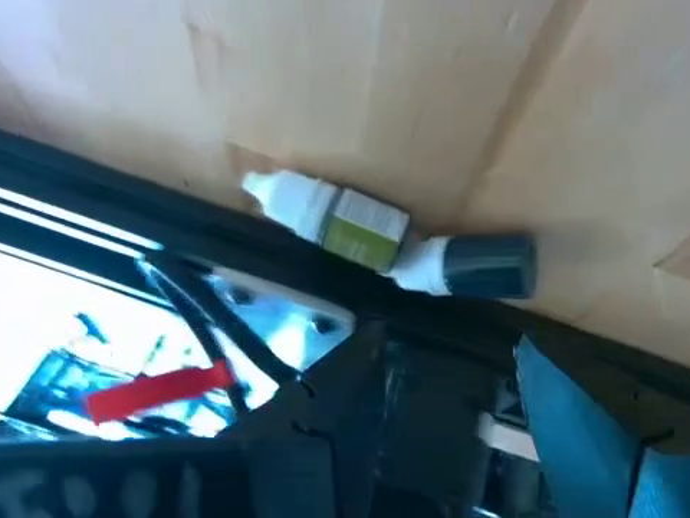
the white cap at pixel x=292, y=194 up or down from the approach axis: Up.
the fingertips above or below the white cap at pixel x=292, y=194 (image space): Below.
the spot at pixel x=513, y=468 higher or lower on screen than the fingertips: Lower.
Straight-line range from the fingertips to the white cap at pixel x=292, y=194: 6.3 cm.
